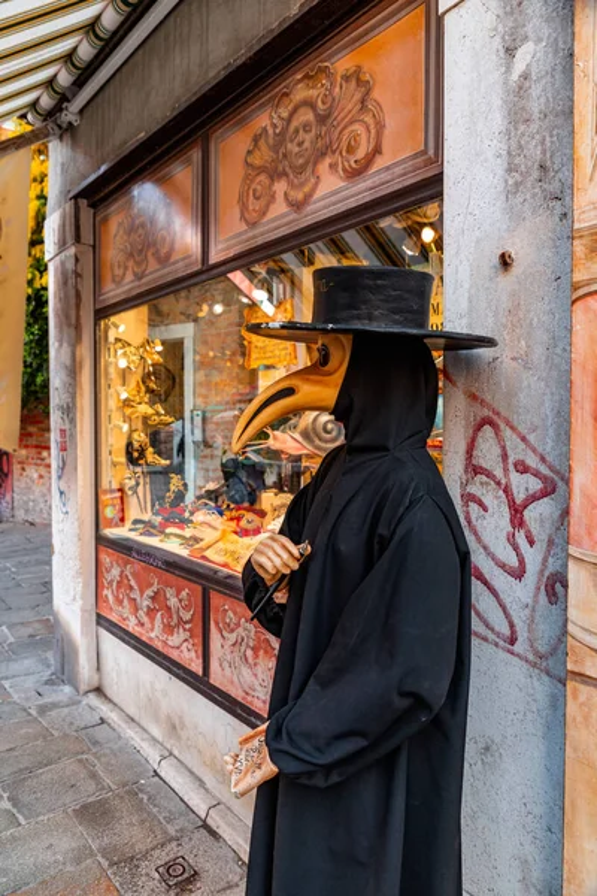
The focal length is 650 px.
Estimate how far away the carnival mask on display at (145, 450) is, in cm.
468.0
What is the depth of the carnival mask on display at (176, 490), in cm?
441.8
